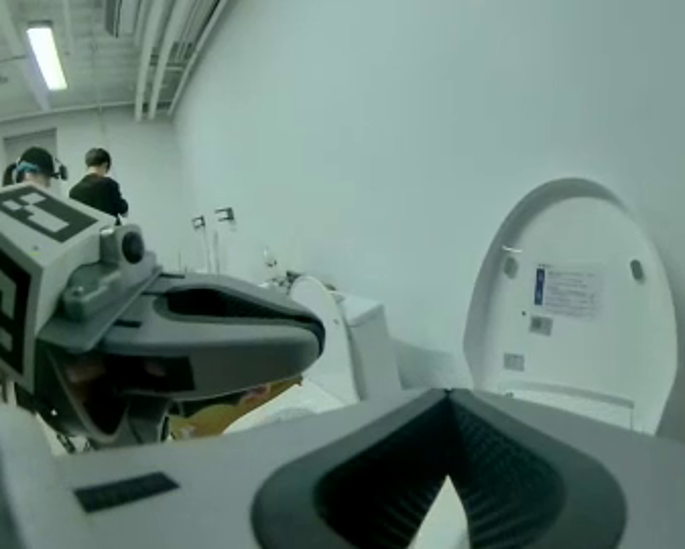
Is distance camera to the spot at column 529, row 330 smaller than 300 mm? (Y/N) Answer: N.
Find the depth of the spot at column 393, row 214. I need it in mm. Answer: 1004 mm.
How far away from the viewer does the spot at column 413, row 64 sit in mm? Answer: 760 mm.
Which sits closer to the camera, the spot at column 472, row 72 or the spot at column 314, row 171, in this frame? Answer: The spot at column 472, row 72.
